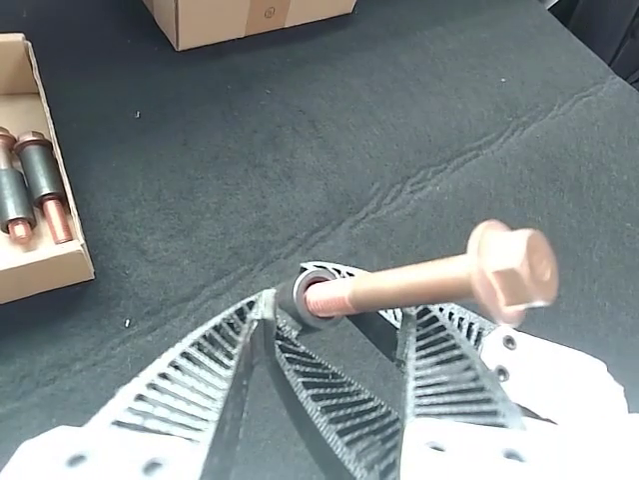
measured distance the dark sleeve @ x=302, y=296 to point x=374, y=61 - 332 mm
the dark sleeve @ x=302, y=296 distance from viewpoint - 128 mm
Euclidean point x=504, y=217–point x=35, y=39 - 369 mm
